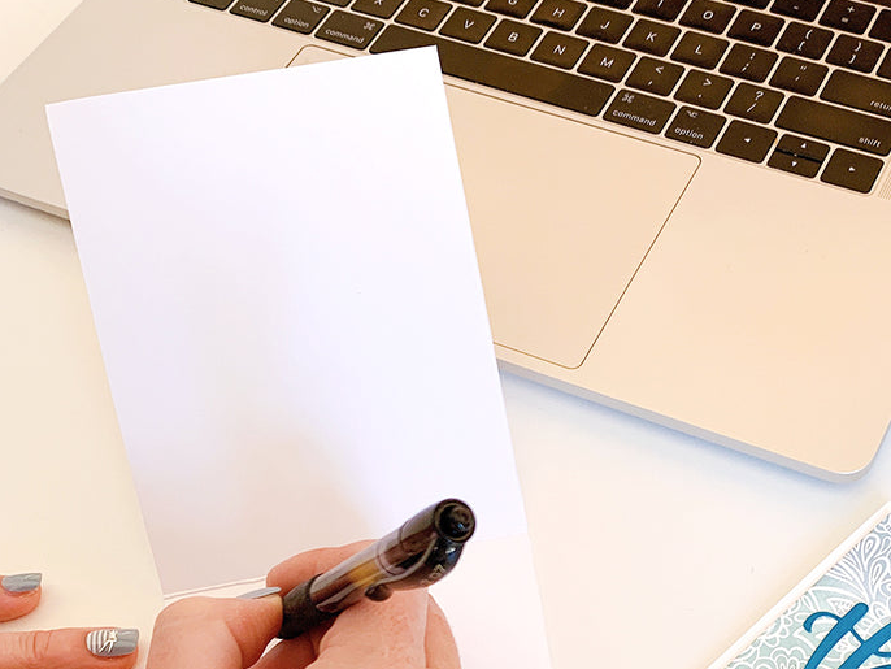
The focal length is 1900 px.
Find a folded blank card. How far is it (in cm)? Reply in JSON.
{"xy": [337, 424], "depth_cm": 60.0}
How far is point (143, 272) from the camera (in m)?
0.587
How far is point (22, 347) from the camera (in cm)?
64.9
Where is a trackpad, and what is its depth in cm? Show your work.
Pixel: (552, 214)
Opposite edges: (318, 47), (611, 312)
Span in pixels = √((611 - 318)² + (312 - 47)²) = 395 px
True span ≈ 13.5 cm
Depth = focal length × true span / span in pixels = 1900 × 13.5 / 395 = 64.9 cm
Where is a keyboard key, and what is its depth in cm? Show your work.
Pixel: (524, 78)
Opposite edges: (373, 50), (607, 101)
Span in pixels = √((607 - 373)² + (101 - 50)²) = 239 px
True span ≈ 8.6 cm
Depth = focal length × true span / span in pixels = 1900 × 8.6 / 239 = 68.4 cm
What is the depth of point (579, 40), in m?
0.690
